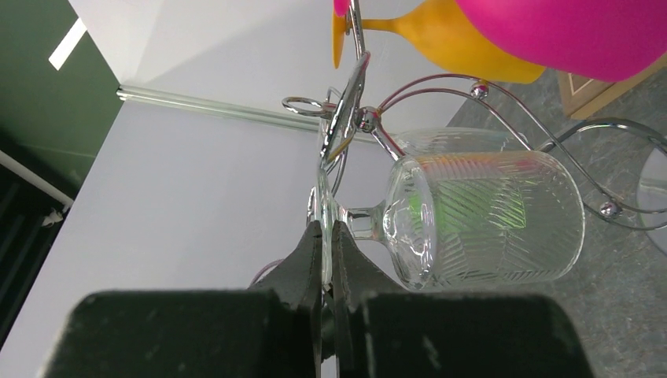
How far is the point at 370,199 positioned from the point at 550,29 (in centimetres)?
78.8

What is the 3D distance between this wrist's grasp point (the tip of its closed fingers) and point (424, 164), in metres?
0.06

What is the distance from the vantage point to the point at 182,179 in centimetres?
90.0

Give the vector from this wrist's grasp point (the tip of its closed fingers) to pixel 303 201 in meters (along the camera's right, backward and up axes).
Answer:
(-0.076, -0.772, -0.014)

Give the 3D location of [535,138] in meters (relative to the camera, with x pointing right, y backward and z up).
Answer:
(0.326, -0.540, 0.082)

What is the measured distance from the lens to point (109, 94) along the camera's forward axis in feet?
4.56

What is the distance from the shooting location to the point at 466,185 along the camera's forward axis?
154mm

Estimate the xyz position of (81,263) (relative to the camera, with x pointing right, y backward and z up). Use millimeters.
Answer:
(-588, -790, -171)

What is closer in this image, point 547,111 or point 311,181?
point 547,111

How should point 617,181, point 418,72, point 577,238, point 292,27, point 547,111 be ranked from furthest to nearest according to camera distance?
point 418,72 → point 292,27 → point 547,111 → point 617,181 → point 577,238

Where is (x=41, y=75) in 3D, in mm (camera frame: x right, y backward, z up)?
(-1163, -1347, 457)

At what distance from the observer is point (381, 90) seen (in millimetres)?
853

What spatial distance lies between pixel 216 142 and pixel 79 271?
45.0 cm

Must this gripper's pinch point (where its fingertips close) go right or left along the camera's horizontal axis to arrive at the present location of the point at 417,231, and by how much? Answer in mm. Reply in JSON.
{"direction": "right", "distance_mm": 40}

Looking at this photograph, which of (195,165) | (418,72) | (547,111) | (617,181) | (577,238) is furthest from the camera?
(195,165)

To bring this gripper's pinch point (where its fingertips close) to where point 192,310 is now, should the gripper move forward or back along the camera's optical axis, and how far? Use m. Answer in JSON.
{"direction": "back", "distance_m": 0.116}

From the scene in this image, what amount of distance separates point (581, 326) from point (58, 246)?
1.03 meters

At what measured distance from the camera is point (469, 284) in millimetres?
149

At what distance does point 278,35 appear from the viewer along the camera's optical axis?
745mm

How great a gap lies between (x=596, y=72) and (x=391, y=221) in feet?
0.46

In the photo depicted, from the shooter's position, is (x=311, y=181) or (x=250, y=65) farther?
(x=311, y=181)

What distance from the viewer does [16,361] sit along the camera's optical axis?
70.3 centimetres

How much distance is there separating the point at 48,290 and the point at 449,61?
941 millimetres

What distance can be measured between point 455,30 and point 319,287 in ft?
0.83

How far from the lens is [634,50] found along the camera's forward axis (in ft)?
0.55

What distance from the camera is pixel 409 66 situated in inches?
30.53

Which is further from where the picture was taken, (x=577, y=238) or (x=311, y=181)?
(x=311, y=181)
